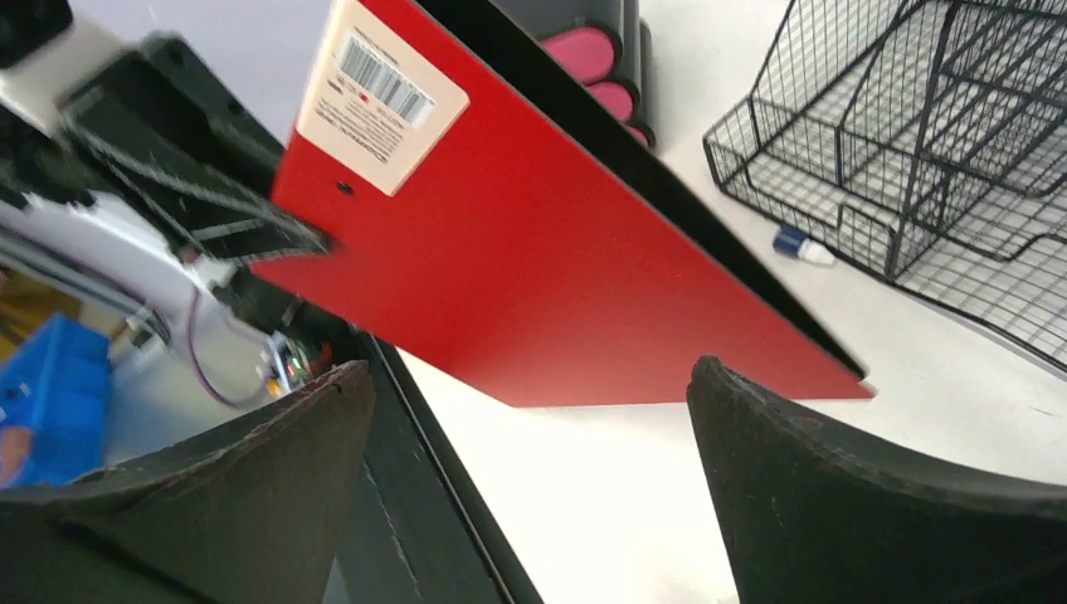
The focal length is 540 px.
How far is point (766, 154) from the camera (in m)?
0.533
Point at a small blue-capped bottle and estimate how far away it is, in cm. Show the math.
Position in the image: (794, 244)
Edges: (776, 235), (834, 263)
Size in the image = √((834 − 776)² + (263 − 235)²) = 64 px
Physical size ≈ 5.1 cm
Depth = focal length × physical size / size in the image = 540 × 5.1 / 64 = 43.0 cm
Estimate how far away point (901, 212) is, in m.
0.431
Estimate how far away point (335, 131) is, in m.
0.196
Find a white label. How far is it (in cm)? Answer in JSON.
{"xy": [383, 106], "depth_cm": 17.7}
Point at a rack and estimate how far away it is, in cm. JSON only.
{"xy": [883, 82], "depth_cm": 52.0}
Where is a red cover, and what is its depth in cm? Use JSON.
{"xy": [508, 267], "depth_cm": 25.2}
